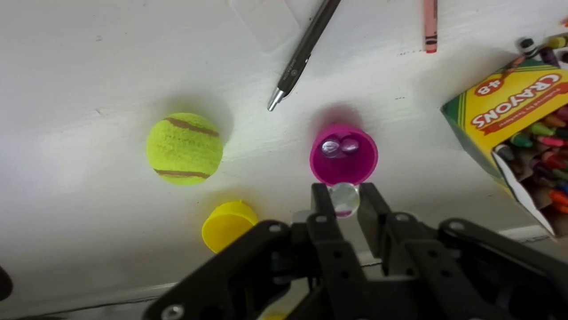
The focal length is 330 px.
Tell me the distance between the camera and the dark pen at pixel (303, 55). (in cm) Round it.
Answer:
27 centimeters
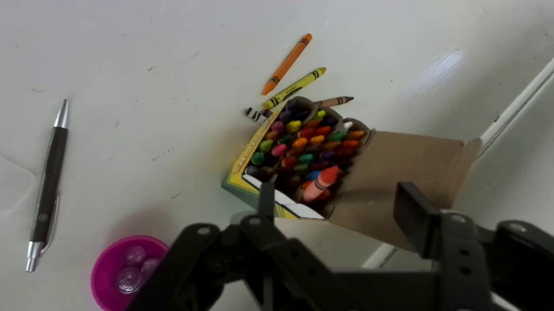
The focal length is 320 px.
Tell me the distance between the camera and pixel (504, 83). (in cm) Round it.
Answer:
46 centimeters
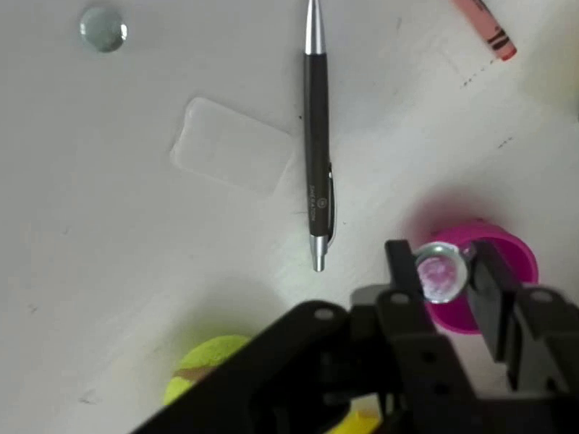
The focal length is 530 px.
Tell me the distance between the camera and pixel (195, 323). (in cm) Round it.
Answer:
30 centimeters
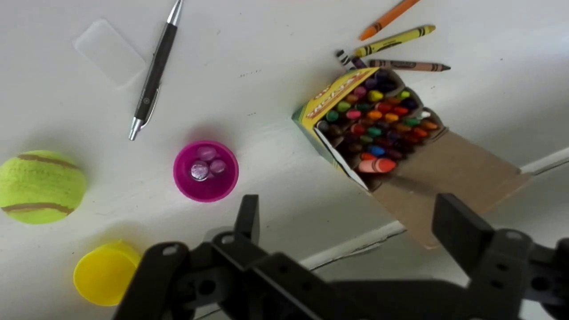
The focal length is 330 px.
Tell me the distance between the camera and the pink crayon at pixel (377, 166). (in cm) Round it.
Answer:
22 centimeters
